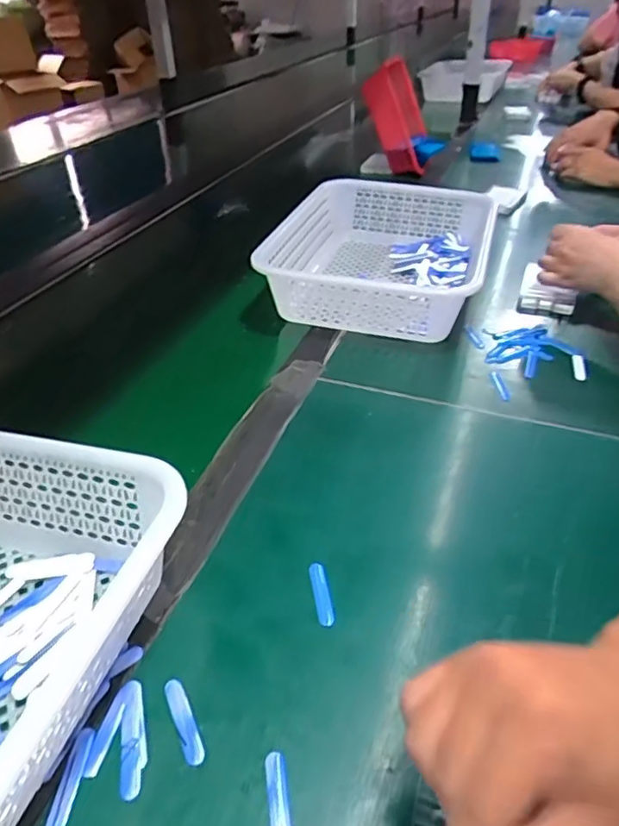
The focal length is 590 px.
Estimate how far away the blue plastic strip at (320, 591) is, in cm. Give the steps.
Endpoints: (315, 562), (328, 628)
Actual span ≈ 4.7 cm
Apparent span = √((328 - 315)² + (628 - 562)²) = 67 px
Distance from the camera = focal length × actual span / apparent span = 590 × 4.7 / 67 = 41.4 cm
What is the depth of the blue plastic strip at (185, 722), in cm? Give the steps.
Endpoints: (170, 680), (199, 766)
Actual span ≈ 5.3 cm
Apparent span = √((199 - 170)² + (766 - 680)²) = 91 px
Distance from the camera = focal length × actual span / apparent span = 590 × 5.3 / 91 = 34.4 cm
